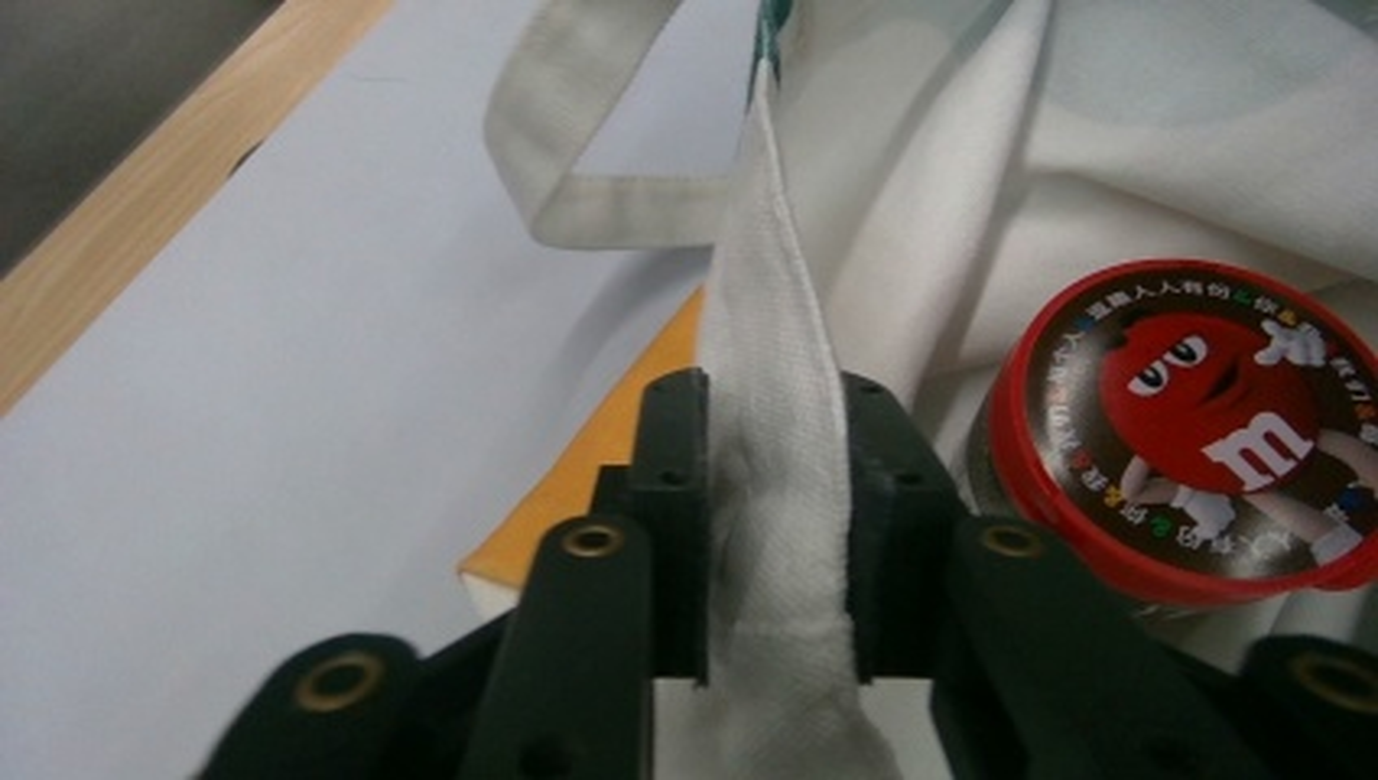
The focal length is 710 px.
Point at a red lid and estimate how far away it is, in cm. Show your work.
Position in the image: (1184, 404)
Endpoints: (1183, 261), (1183, 602)
Size in the image = 602 - 261 = 341 px
Physical size: about 6.4 cm
Distance from the camera = focal length * physical size / size in the image = 710 * 6.4 / 341 = 13.3 cm
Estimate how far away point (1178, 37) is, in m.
0.17
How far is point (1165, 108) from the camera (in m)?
0.17
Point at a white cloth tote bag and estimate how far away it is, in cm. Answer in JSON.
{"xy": [1002, 144], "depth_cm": 16.7}
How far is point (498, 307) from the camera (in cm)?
24.7
